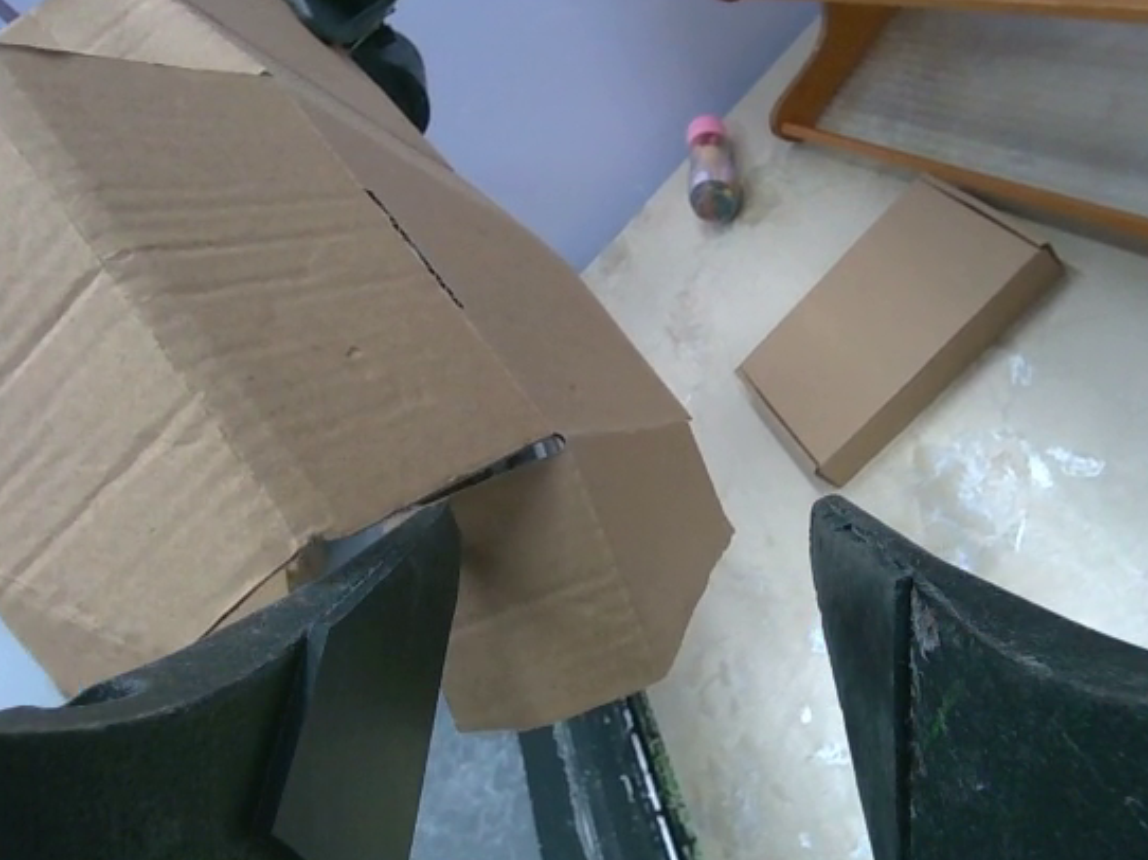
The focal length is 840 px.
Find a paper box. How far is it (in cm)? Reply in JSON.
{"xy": [943, 272], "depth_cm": 55.3}
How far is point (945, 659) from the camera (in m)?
0.082
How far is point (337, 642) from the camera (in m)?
0.088
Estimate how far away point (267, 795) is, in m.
0.072
